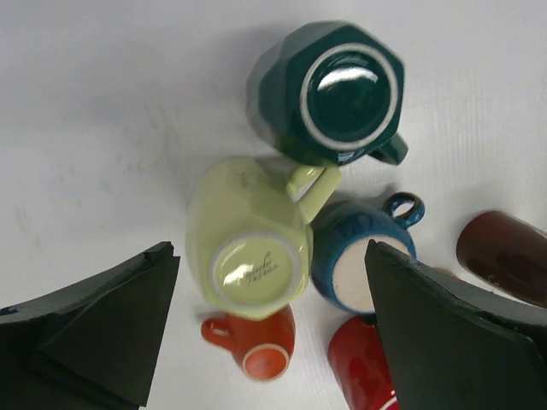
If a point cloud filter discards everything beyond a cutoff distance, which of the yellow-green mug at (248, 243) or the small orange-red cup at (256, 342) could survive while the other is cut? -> the yellow-green mug
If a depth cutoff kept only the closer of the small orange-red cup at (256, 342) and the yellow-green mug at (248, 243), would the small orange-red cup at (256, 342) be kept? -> no
